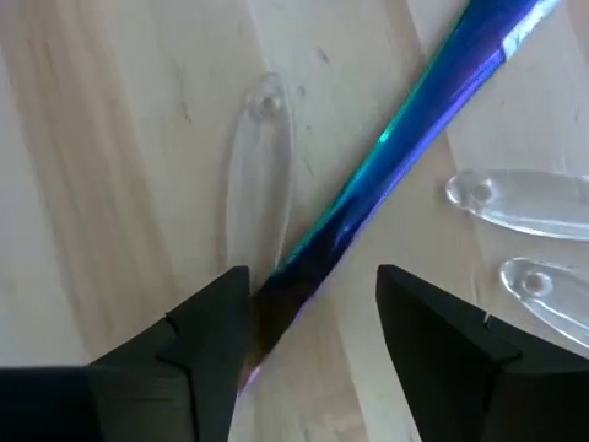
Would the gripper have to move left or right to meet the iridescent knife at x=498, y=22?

right

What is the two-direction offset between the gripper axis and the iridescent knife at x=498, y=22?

right 4.9 centimeters, up 6.8 centimeters

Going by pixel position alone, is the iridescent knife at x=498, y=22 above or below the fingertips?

above

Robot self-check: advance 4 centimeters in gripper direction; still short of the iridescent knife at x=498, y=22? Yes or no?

no

